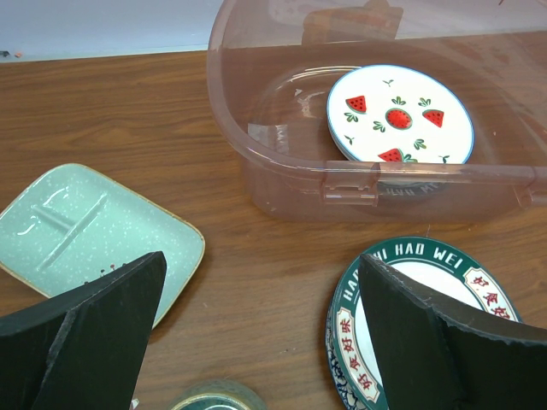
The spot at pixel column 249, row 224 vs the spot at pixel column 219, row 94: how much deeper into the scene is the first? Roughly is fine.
119 mm.
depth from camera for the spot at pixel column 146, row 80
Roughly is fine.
495 mm.
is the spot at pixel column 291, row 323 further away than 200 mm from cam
Yes.
